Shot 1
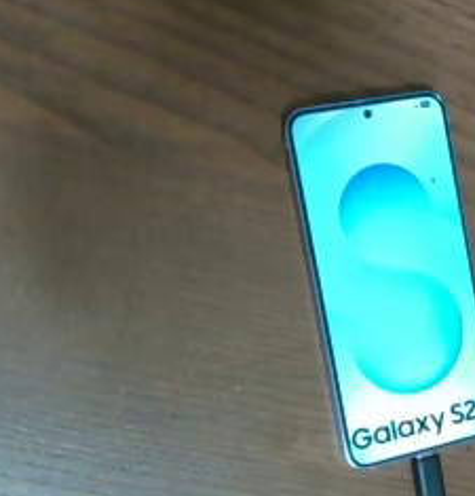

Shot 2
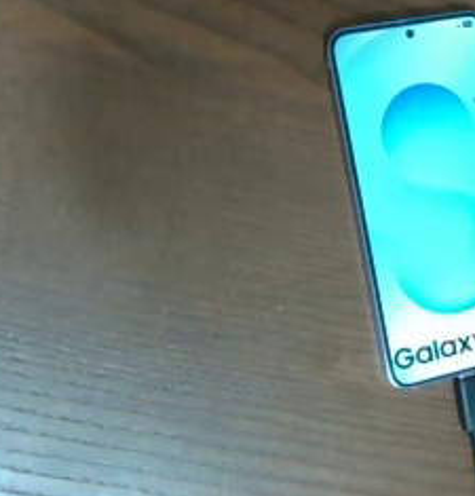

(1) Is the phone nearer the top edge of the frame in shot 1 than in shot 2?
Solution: No.
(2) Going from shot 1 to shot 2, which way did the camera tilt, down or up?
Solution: Down.
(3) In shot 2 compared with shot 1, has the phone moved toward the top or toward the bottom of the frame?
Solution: Toward the top.
